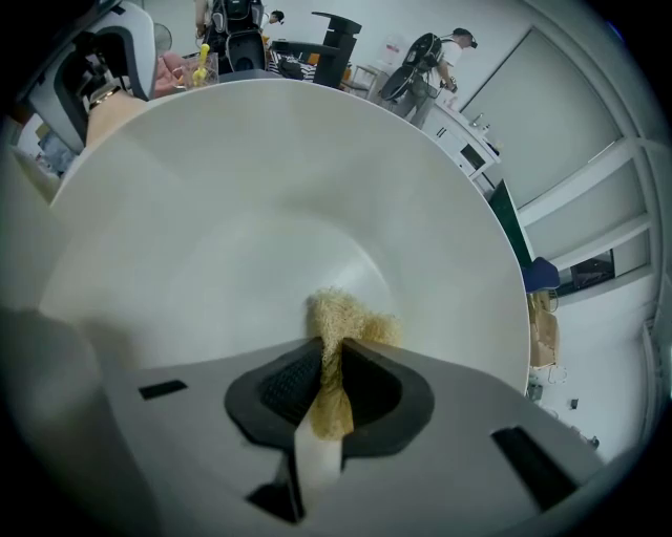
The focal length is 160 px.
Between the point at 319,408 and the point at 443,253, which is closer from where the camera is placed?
the point at 319,408

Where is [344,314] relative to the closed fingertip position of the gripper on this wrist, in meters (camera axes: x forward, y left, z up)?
(0.007, -0.014, 0.014)

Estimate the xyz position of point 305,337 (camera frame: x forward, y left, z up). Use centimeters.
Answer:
(11.3, 2.3, -5.8)

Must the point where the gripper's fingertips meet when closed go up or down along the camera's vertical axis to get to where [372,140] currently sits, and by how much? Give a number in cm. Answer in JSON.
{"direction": "up", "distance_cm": 15.0}

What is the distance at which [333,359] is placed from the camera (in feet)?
0.32

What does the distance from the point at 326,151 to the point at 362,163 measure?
3.1 cm

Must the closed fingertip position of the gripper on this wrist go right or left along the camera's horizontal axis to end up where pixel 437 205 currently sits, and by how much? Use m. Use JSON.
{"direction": "right", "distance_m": 0.092}

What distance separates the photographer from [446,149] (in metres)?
1.45

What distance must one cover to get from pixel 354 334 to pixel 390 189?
0.12 metres

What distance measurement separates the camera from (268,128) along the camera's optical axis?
9.0cm

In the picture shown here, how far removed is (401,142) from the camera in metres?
0.10

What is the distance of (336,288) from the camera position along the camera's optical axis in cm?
12.8

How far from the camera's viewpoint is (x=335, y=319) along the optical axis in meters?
0.11

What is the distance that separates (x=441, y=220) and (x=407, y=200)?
33 mm

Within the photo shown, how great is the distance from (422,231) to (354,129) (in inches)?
3.94

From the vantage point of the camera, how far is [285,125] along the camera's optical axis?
0.09m

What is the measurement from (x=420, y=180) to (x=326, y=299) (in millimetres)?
125

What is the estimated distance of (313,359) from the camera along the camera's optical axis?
8.9 cm

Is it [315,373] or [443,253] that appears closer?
[315,373]

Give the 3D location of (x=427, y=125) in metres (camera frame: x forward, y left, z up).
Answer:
(1.422, -1.139, 1.689)

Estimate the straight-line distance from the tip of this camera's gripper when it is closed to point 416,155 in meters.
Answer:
0.16

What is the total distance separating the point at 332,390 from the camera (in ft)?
0.31

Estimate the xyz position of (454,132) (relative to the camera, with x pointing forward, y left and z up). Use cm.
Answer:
(125.7, -136.7, 149.4)

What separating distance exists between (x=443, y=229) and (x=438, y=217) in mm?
11
